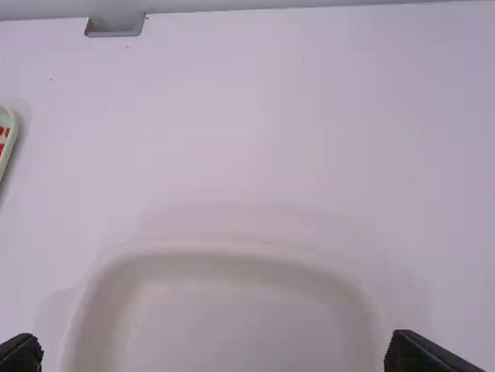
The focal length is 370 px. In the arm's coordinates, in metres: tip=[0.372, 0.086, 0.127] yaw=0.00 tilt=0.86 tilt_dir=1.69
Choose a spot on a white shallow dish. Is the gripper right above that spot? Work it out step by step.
White shallow dish: pixel (200, 339)
Going straight down, the gripper lands at: (252, 365)
Gap right in the picture ≈ -0.034 m
Gap up in the picture ≈ 0.016 m
Picture right, in the arm's axes = (cos(yaw), sin(yaw)) = (cos(0.00), sin(0.00)) = (1.000, 0.000)
Picture up, in the arm's axes = (-sin(yaw), cos(yaw)) = (0.000, 1.000)
Move = gap right × picture right + gap up × picture up = -0.034 × (1.000, 0.000) + 0.016 × (0.000, 1.000) = (-0.034, 0.016) m
Goal = tip + move = (0.372, 0.086) + (-0.034, 0.016) = (0.338, 0.102) m
Distance to move = √((-0.034)² + 0.016²) = 0.038 m
Lined up (within 0.02 m)? 0.038 ≥ 0.02, so no
